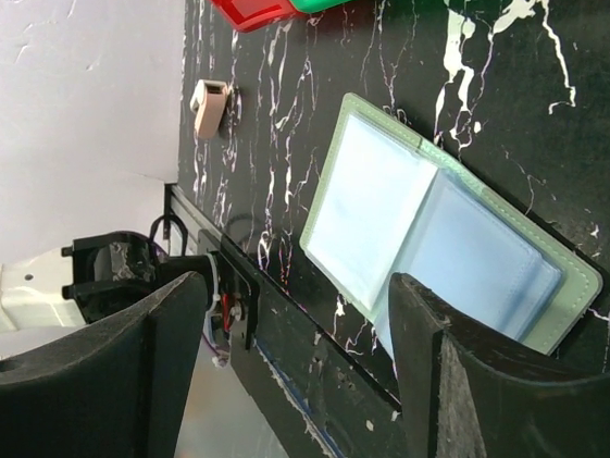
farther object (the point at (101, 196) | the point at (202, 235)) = point at (101, 196)
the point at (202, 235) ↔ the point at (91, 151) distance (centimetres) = 25.3
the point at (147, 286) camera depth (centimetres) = 44.8
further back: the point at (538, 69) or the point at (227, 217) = point at (227, 217)
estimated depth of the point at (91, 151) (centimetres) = 70.3
